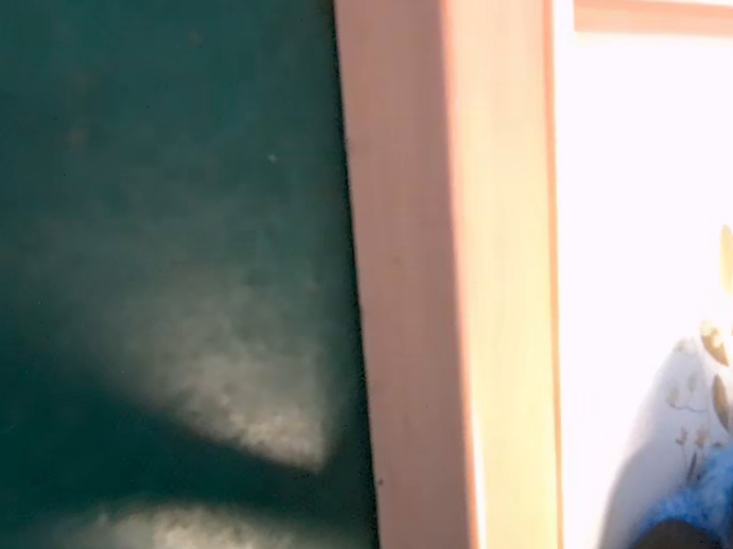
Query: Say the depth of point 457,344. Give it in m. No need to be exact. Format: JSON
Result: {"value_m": 0.07}
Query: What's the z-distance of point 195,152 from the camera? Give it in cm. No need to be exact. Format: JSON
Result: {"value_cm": 8}
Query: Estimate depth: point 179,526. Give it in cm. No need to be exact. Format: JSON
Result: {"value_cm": 8}
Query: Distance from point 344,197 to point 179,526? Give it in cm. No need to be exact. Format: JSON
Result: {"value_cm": 4}
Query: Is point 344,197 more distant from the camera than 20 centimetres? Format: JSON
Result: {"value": false}
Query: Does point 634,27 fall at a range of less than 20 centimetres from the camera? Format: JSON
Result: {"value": true}
